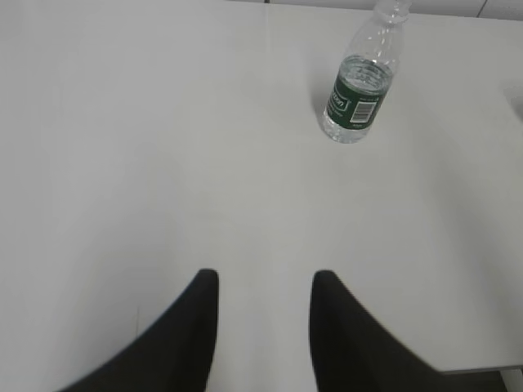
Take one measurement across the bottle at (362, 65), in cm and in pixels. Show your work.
Physical size ≈ 5.4 cm
Edges: (344, 57), (391, 78)
Size in pixels = sqrt((391 - 344)^2 + (78 - 57)^2) = 51 px
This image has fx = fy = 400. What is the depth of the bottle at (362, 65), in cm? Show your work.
Depth = focal length * physical size / size in pixels = 400 * 5.4 / 51 = 42.4 cm
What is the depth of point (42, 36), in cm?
53.8
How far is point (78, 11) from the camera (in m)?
0.585
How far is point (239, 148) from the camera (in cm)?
45.4
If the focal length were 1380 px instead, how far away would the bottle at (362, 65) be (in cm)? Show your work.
Depth = focal length * physical size / size in pixels = 1380 * 5.4 / 51 = 146.1 cm
